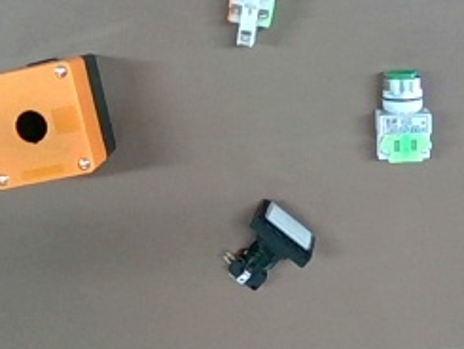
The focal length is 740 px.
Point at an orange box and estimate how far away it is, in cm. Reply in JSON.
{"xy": [42, 112], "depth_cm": 49.0}
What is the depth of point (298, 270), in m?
0.569
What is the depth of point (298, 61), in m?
0.544
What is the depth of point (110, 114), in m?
0.554
